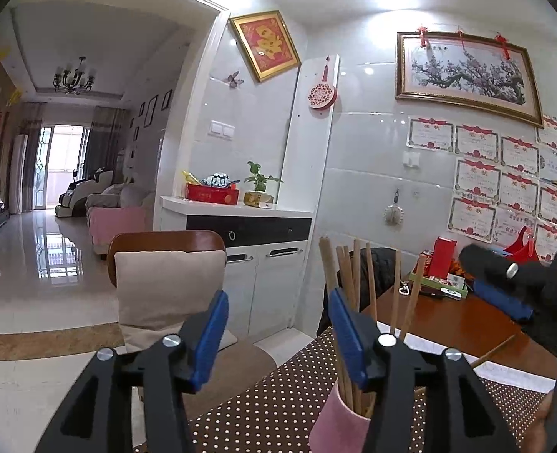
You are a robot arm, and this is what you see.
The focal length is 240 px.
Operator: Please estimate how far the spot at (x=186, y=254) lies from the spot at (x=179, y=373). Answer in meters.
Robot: roughly 0.732 m
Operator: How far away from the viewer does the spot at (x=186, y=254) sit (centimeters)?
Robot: I'd estimate 74.0 cm.
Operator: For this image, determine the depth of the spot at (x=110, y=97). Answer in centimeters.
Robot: About 338.3 cm from the camera.
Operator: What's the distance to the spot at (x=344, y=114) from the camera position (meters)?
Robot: 1.391 m from the camera.
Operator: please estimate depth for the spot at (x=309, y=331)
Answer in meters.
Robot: Estimated at 1.568 m.
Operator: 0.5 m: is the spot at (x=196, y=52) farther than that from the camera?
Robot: yes
